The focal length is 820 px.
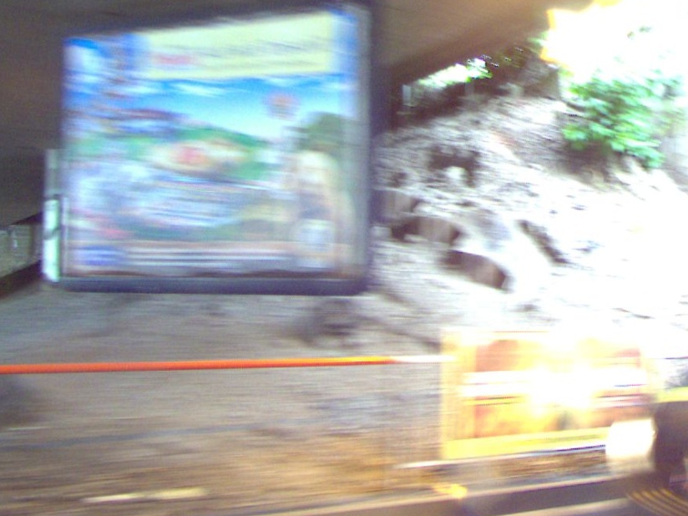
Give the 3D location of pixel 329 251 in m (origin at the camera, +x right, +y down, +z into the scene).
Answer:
(-0.13, -0.06, 8.23)

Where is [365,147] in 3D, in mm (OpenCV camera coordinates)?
(225, -1024, 8054)

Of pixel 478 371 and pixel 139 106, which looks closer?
pixel 478 371

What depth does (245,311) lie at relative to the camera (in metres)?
9.12

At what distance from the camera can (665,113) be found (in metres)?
12.5

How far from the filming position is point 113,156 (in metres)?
9.62

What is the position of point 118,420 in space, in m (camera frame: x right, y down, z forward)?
(-1.71, 1.22, 6.75)

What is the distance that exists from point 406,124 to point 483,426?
1164cm

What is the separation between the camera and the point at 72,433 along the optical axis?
6585 mm

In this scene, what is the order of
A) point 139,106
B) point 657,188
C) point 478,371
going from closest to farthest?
point 478,371
point 139,106
point 657,188

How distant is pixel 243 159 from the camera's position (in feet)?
28.9

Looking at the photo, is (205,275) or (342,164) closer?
(342,164)

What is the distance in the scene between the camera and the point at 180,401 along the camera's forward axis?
718 centimetres

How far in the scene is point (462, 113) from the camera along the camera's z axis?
14.6 meters

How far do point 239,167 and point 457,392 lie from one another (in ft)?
13.2

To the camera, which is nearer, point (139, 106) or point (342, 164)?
point (342, 164)

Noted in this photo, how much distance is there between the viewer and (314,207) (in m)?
8.34

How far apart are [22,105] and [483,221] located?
30.0 ft

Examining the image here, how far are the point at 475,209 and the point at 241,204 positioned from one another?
340cm

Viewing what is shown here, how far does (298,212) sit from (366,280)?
1.01 metres

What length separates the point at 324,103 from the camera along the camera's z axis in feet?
27.1

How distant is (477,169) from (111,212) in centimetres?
518

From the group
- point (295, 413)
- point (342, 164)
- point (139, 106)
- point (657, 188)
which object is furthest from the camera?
point (657, 188)
